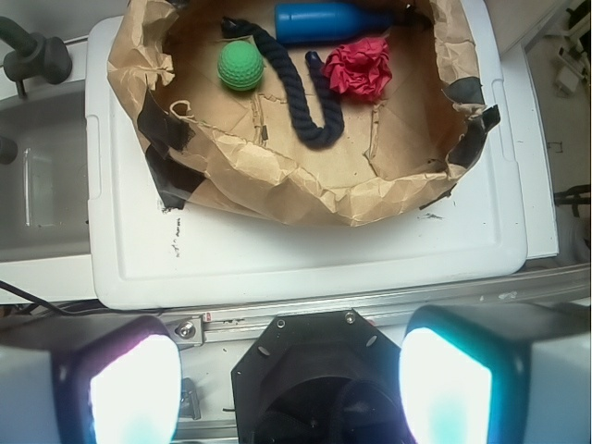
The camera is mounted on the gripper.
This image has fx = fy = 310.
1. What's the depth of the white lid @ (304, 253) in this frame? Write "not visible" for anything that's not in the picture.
0.275 metres.
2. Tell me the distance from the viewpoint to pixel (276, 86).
0.279 metres.
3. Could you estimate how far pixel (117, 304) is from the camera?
0.277 metres.
